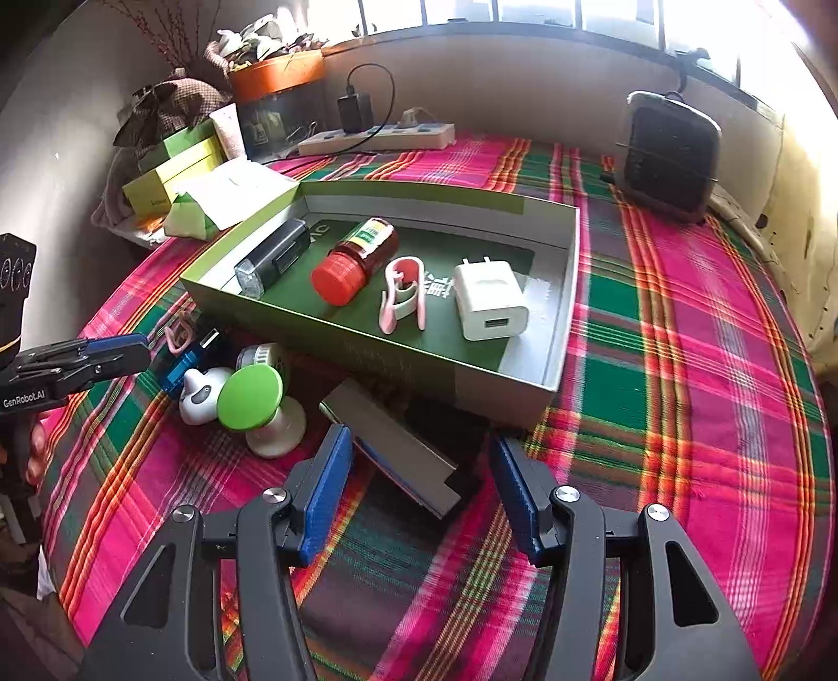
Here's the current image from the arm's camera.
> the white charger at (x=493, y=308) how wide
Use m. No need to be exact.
0.03 m
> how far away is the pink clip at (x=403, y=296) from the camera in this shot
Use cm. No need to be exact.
Looks like 18 cm.
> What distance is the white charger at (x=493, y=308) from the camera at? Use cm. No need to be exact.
That's 15 cm.
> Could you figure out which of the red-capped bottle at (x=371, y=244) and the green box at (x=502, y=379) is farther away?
The red-capped bottle is further.
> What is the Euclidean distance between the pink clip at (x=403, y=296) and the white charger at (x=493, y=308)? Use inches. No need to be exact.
Best guess: 2 in.
